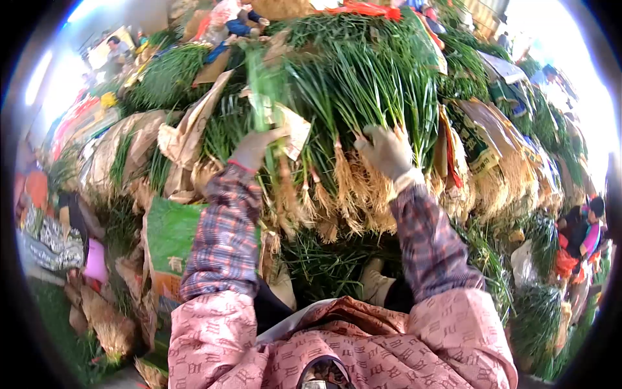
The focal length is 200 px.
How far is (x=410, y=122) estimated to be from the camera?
566 mm

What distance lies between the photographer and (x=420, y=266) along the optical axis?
0.285m

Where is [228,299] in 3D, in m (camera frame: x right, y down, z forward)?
(-0.128, 0.149, 0.235)

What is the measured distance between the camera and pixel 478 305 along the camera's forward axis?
0.180m

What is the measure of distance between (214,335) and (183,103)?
4.367ft

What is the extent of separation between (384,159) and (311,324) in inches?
14.52

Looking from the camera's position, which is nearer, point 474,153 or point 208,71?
point 474,153

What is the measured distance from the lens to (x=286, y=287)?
62.5 cm

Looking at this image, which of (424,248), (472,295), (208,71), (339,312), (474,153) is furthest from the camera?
(208,71)

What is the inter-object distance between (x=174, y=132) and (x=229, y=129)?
22.3 centimetres

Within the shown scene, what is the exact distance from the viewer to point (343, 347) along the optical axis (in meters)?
0.226

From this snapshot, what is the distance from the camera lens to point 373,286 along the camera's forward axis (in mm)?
589

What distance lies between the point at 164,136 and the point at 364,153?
648 mm

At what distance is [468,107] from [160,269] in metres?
1.674

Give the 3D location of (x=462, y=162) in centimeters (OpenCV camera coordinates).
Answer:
(54.5, -12.2, 59.9)

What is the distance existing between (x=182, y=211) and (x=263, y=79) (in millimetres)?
505

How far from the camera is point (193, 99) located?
0.990 meters

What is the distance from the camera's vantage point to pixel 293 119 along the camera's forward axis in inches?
21.35

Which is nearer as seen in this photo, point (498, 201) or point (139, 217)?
point (498, 201)

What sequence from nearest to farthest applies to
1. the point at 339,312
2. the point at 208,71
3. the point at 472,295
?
the point at 472,295, the point at 339,312, the point at 208,71

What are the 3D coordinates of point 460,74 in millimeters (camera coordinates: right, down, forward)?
(915, -779, 857)

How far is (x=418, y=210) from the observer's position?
307 millimetres

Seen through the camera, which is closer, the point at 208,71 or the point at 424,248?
the point at 424,248
